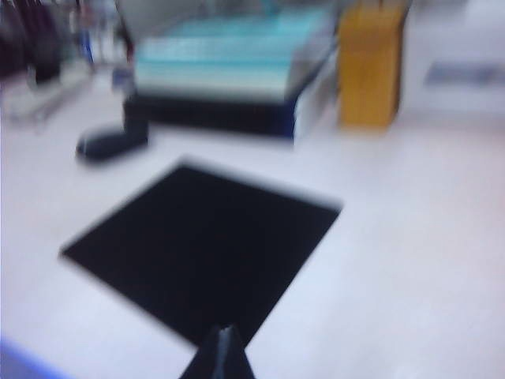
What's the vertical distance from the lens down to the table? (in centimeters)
Approximately 23.7 centimeters.
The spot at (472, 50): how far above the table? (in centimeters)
Approximately 8.2 centimeters.
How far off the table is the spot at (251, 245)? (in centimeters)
Approximately 0.0 centimeters.
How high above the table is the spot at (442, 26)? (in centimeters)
Approximately 10.7 centimeters.
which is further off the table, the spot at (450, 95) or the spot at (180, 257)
The spot at (450, 95).
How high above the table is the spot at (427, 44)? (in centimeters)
Approximately 8.9 centimeters.
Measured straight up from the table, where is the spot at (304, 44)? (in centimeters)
Approximately 9.0 centimeters.
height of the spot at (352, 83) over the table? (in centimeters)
Approximately 6.0 centimeters.
